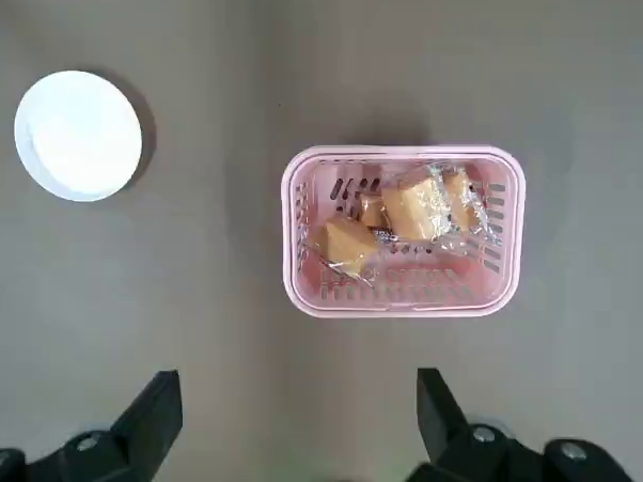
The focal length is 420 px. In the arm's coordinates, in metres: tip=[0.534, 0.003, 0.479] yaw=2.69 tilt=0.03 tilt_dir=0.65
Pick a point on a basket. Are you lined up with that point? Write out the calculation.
Basket: pixel (400, 231)
Going straight down, the gripper lands at: (323, 227)
Gap right in the image ≈ 0.101 m
Gap up in the image ≈ -0.009 m
Image right, in the arm's axes = (cos(yaw), sin(yaw)) = (cos(2.69), sin(2.69)) = (-0.900, 0.436)
Image up, in the arm's axes = (-sin(yaw), cos(yaw)) = (-0.436, -0.900)
Move = gap right × image right + gap up × image up = 0.101 × (-0.900, 0.436) + (-0.009) × (-0.436, -0.900) = (-0.087, 0.052) m
New position = tip + move = (0.534, 0.003) + (-0.087, 0.052) = (0.447, 0.055) m
Distance to move = √((-0.087)² + 0.052²) = 0.101 m
Lined up (within 0.02 m)? 0.101 ≥ 0.02, so no
